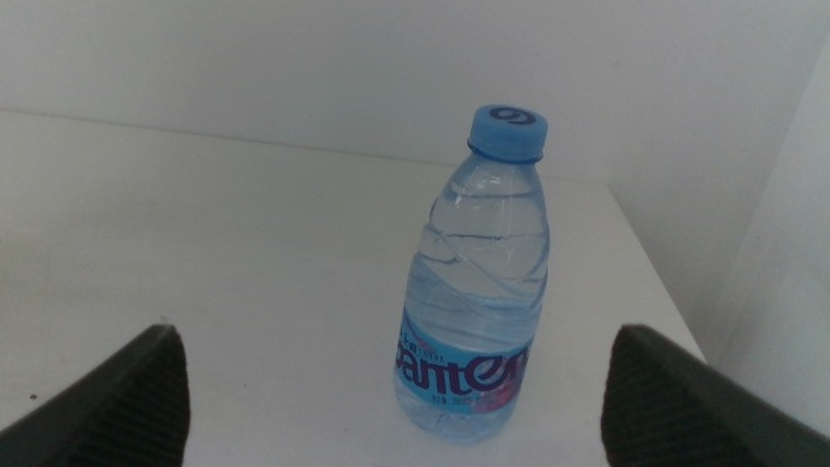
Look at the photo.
Measured in real life, the longer item of the round blue cap located at [507, 134] and the bottle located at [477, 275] is the bottle.
In image terms, the vertical direction the round blue cap located at [507, 134] must move to reach the bottle is down.
